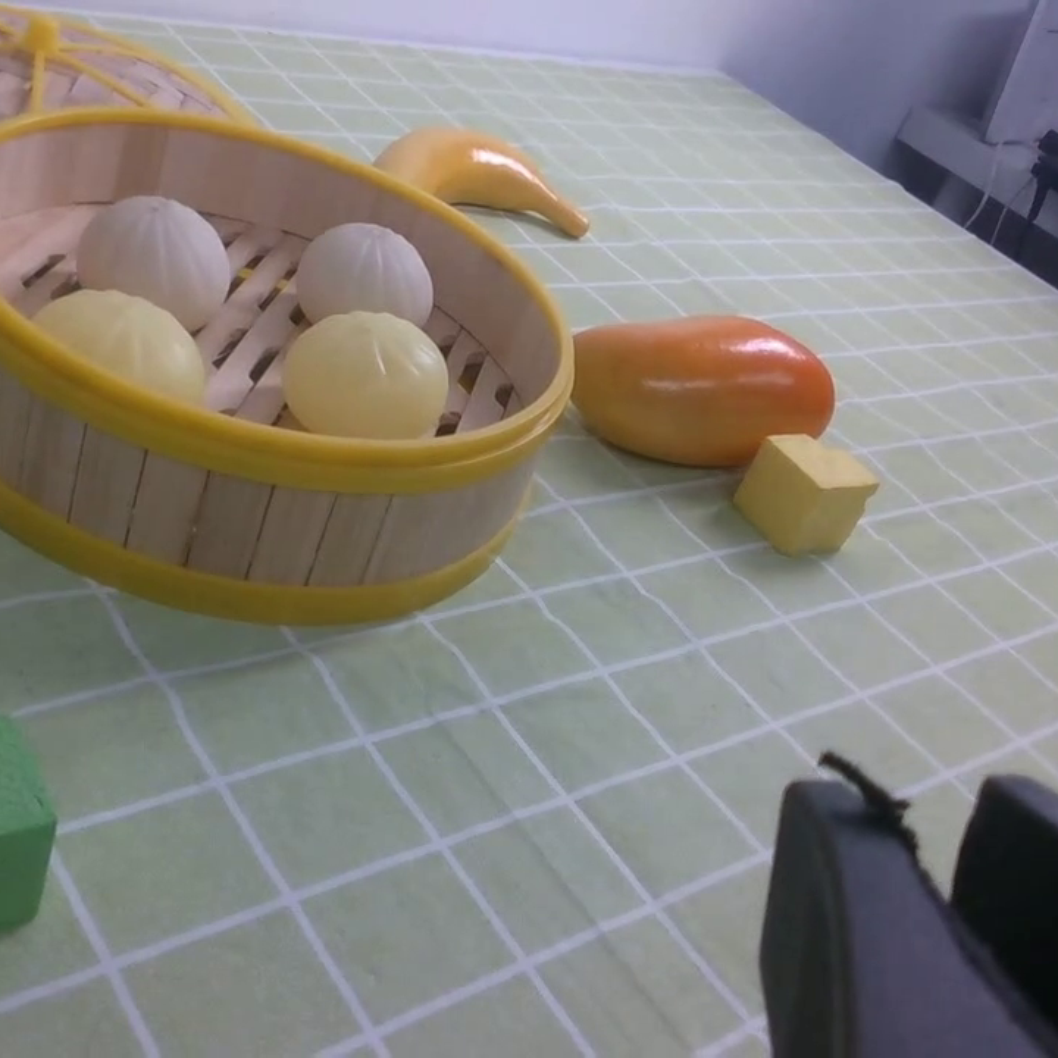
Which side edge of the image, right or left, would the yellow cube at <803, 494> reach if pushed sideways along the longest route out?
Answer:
Left.
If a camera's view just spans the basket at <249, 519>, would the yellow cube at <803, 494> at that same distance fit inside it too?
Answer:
Yes.
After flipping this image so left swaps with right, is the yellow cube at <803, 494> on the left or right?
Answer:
Left.
